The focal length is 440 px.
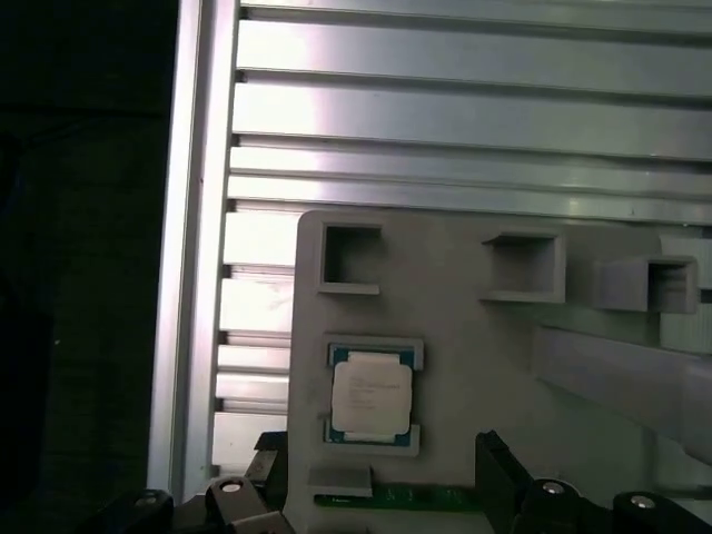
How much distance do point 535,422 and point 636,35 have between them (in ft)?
0.809

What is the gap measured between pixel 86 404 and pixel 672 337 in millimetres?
1209

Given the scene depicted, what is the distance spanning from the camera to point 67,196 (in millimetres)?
1093

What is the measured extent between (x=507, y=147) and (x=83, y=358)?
1.148 meters

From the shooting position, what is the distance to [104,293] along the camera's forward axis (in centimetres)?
108.7

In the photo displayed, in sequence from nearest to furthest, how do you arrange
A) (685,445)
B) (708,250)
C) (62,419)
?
(685,445) < (708,250) < (62,419)

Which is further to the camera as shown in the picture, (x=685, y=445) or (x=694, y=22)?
(x=694, y=22)

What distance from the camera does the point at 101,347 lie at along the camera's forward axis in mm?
1081

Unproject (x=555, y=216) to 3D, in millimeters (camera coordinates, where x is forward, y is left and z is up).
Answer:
(268, -123, 34)

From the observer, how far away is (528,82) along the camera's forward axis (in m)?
0.270

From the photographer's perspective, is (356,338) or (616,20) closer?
(356,338)

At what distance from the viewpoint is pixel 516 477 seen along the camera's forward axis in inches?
4.47

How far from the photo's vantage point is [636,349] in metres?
0.169

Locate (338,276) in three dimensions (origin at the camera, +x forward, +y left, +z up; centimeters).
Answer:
(25.9, 0.9, -0.3)

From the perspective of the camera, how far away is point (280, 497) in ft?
0.418

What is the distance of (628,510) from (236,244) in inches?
8.88

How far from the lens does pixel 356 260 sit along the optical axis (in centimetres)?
26.0

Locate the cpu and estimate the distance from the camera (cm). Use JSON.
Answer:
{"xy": [371, 401], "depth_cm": 24.1}
